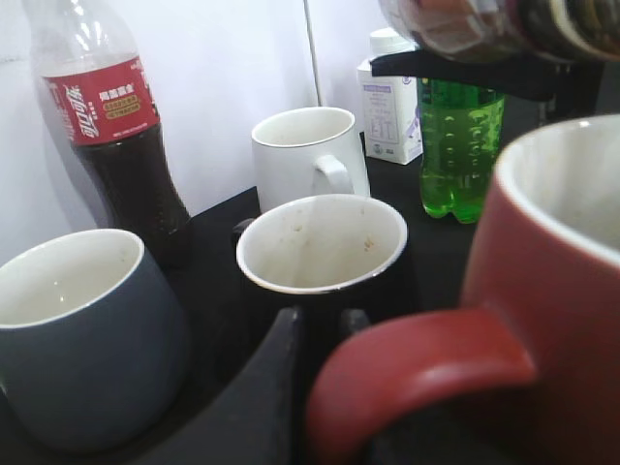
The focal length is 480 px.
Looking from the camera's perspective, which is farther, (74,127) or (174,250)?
(174,250)

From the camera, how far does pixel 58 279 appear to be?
259mm

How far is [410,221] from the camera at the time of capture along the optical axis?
0.370 meters

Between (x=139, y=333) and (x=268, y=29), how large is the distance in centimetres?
32.2

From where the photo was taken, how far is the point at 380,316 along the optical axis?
19.5 cm

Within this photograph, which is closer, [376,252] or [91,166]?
[376,252]

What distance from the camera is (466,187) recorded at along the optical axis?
0.336m

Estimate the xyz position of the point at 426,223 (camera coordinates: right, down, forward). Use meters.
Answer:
(0.089, 0.005, 0.364)

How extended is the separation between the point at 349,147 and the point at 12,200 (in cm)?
24.1

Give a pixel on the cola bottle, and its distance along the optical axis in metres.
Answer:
[121,145], 0.309 metres

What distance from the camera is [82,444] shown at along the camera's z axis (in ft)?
0.731

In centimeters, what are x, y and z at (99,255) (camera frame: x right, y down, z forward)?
(-11.6, 2.1, 26.4)

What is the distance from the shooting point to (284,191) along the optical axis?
33.9 cm

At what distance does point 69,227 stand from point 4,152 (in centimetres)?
7.0

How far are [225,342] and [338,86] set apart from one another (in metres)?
0.336

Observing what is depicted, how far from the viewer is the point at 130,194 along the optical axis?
330mm

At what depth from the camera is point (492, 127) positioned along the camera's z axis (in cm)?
31.6

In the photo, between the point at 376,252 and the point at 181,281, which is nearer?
the point at 376,252
